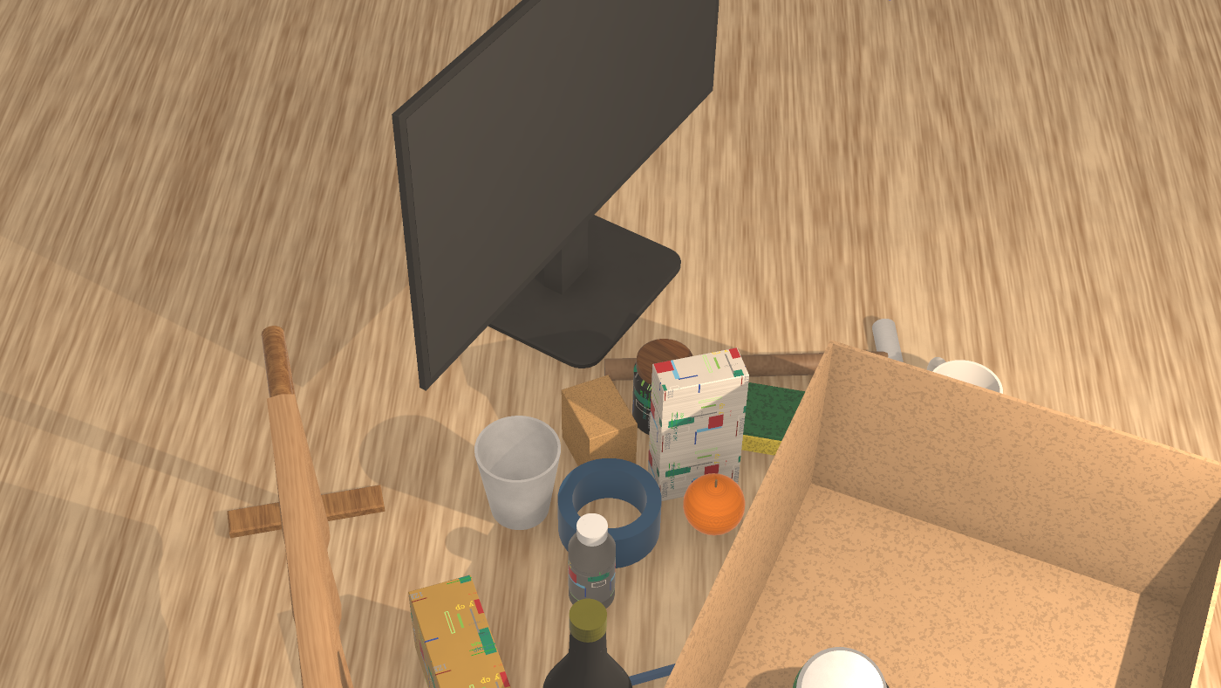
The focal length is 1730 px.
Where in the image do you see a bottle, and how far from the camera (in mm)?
[591,561], 1669 mm

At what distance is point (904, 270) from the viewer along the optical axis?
6.782 ft

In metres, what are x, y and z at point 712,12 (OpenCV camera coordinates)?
(0.119, -0.389, 2.033)

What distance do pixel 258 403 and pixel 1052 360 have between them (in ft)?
2.934

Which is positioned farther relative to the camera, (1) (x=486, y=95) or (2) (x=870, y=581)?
(2) (x=870, y=581)

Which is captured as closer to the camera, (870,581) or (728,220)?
(870,581)

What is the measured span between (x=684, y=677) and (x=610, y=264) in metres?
0.701

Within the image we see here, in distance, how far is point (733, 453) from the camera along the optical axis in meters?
1.797

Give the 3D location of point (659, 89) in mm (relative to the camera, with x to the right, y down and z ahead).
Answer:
(57, -293, 1993)

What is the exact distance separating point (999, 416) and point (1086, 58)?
34.51 inches

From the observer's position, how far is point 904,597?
174.2 centimetres

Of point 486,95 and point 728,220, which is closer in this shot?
point 486,95

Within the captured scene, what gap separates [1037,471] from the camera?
66.45 inches

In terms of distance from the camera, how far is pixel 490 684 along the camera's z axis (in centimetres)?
156.1

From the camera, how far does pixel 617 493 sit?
1.820m

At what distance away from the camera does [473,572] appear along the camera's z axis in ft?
5.775

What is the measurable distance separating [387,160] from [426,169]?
1.970ft

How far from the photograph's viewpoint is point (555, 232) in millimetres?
1907
